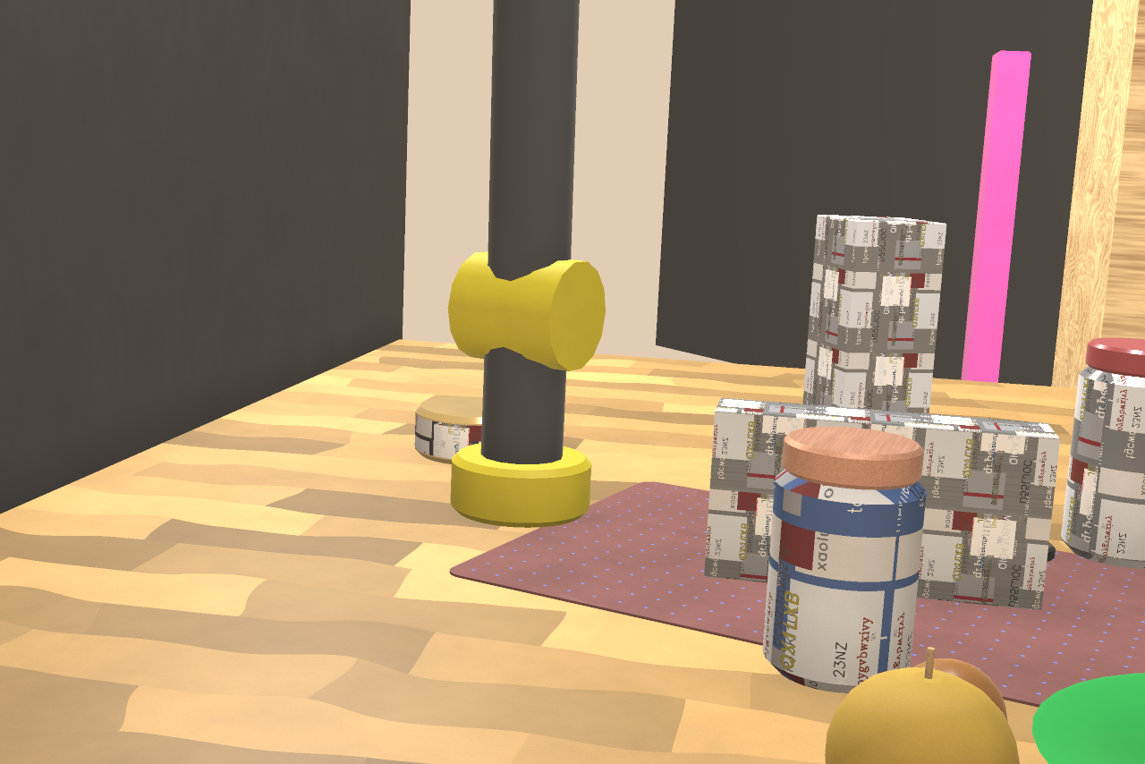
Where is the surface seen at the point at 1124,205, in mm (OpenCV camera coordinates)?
(686, -219, 1684)

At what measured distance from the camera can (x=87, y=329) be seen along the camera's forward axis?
0.866 meters

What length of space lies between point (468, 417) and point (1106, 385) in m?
0.417

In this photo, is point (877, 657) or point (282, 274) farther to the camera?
point (282, 274)

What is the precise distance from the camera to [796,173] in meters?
5.642

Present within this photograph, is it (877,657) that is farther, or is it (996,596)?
(996,596)

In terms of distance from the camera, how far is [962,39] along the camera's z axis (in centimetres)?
491.7

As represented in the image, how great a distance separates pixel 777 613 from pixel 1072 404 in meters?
0.835

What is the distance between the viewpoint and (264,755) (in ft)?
1.633

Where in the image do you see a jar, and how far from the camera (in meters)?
(843, 556), 0.561 meters

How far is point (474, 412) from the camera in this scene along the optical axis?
96.5 cm

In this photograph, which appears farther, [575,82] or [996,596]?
[575,82]

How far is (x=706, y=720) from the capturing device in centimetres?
54.6

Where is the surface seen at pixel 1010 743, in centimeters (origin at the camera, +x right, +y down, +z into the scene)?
(14.1, 11.6, 43.6)

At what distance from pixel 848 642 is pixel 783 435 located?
0.528 feet

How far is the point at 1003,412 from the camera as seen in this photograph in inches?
49.44

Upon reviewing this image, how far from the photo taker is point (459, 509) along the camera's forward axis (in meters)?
0.817

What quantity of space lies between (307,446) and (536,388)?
25.7 centimetres
